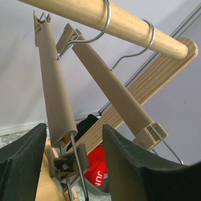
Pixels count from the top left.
Prompt: I want to know the distance between the gripper fingertips and the spring clip seen at (66, 161). Report lengths in mm. A rough figure will do.
Response: Right now, the spring clip seen at (66, 161) is 30 mm from the gripper tips.

Prompt: How far forward of the tool tip is the wooden rod seen at (89, 13), along the tool axis? Report lengths in mm. A rough figure will do.
Response: Only counting the approach direction, the wooden rod seen at (89, 13) is forward of the fingertip plane by 67 mm.

Prompt: What direction, left or right, puts the gripper in line with the wooden rod seen at (89, 13)?
Response: In the photo, the wooden rod seen at (89, 13) is found to the right of the gripper.

